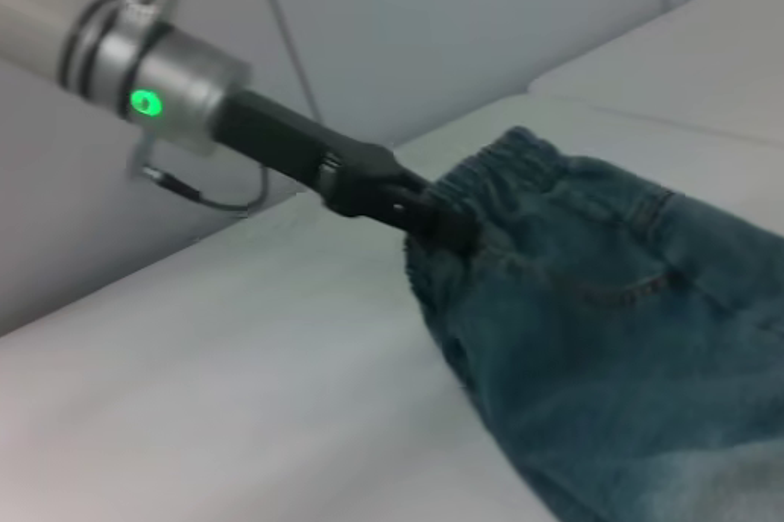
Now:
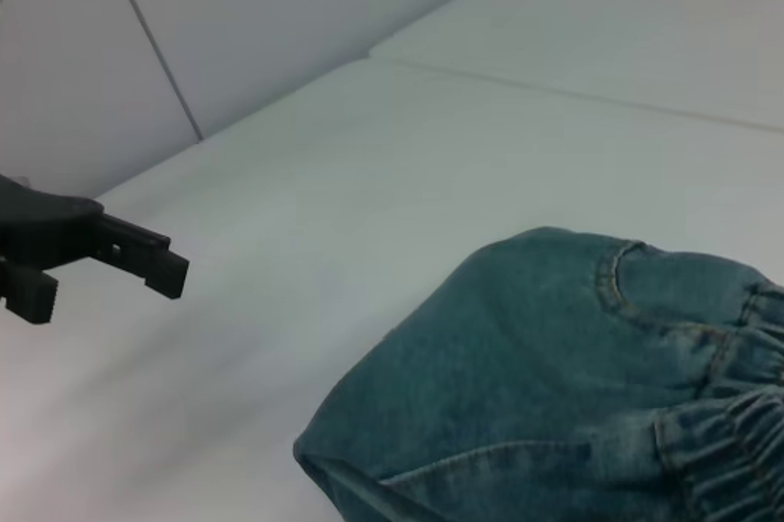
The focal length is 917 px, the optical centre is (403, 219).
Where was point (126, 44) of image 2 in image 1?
[272, 67]
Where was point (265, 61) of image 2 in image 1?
[415, 91]
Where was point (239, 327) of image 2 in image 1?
[362, 387]
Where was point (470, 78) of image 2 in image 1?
[645, 117]
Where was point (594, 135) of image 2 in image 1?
out of view
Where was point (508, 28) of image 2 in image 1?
[691, 64]
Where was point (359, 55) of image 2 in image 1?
[517, 89]
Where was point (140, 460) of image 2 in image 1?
out of view
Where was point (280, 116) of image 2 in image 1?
[427, 151]
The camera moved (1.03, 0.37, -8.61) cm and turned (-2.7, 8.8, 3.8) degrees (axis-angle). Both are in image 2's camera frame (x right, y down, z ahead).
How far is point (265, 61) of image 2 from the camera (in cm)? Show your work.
Same point in image 1: (415, 91)
Lens distortion: small
Without the rotation = (415, 91) rotated by (2.7, -8.8, -3.8) degrees = (263, 49)
Disparity in y = 49 − 61 = -12 px
Pixels from centre = 49 − 219 = -170 px
Depth = (focal length × move down − pixels from centre × move ahead) / disparity = (917 × 0.37 − (-170) × (-8.61)) / (-12) = (339.29 − 1463.7) / (-12) = -1124.41 / (-12) = 93.7 cm
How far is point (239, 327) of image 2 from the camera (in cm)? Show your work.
Same point in image 1: (362, 387)
Lens distortion: small
Without the rotation = (362, 387) rotated by (2.7, -8.8, -3.8) degrees = (230, 352)
Disparity in y = 352 − 327 = 25 px
Pixels from centre = 352 − 219 = 133 px
Depth = (focal length × move down − pixels from centre × move ahead) / disparity = (917 × 0.37 − 133 × (-8.61)) / 25 = (339.29 − (-1145.13)) / 25 = 1484.42 / 25 = 59.4 cm
